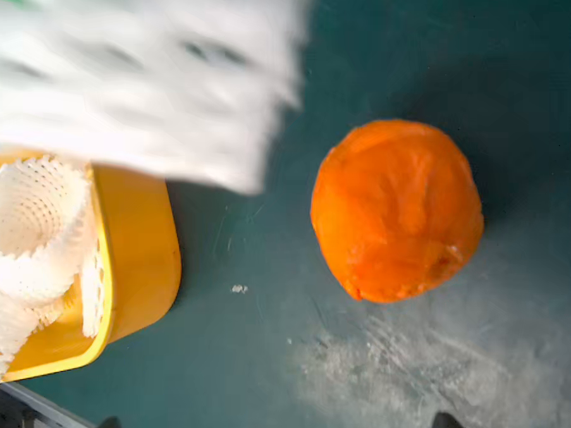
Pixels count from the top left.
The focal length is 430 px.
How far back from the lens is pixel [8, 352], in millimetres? roughly 272 millimetres
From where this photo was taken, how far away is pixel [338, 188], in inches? roughly 6.1 inches
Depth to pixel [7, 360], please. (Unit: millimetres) roughly 268 millimetres
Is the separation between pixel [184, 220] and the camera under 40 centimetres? yep
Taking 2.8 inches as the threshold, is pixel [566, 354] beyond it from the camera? yep
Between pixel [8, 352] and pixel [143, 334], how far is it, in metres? roughly 0.087 metres
